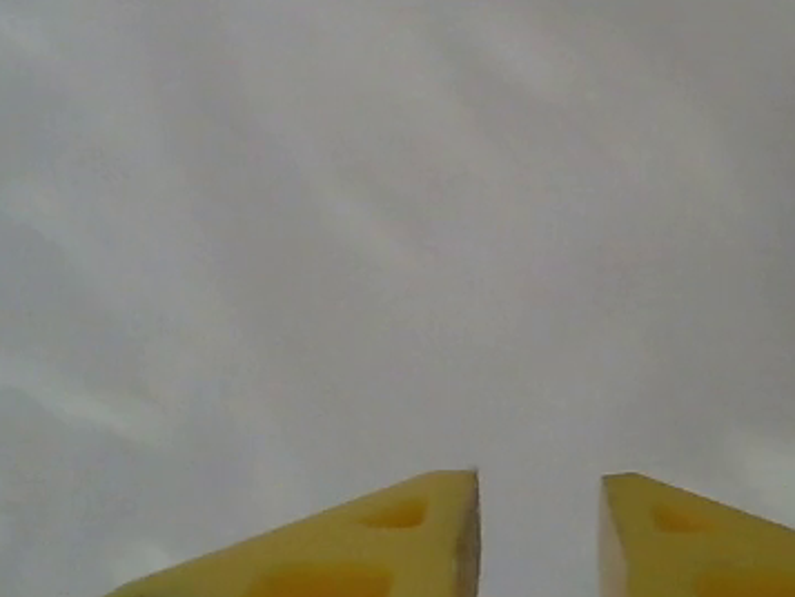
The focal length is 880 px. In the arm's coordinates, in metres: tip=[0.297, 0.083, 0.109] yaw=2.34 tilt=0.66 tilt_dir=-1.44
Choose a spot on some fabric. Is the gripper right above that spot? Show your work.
Fabric: at (533, 70)
Going straight down, the gripper lands at: (770, 354)
Gap right in the image ≈ -0.049 m
Gap up in the image ≈ 0.053 m
Image right, in the arm's axes = (cos(yaw), sin(yaw)) = (cos(2.34), sin(2.34)) = (-0.696, 0.718)
Image up, in the arm's axes = (-sin(yaw), cos(yaw)) = (-0.718, -0.696)
Move = gap right * image right + gap up * image up = -0.049 * (-0.696, 0.718) + 0.053 * (-0.718, -0.696) = (-0.004, -0.072) m
Target = tip + move = (0.297, 0.083) + (-0.004, -0.072) = (0.293, 0.011) m
Distance to move = sqrt((-0.004)^2 + (-0.072)^2) = 0.072 m
Lined up (within 0.02 m)? 0.072 >= 0.02, so no
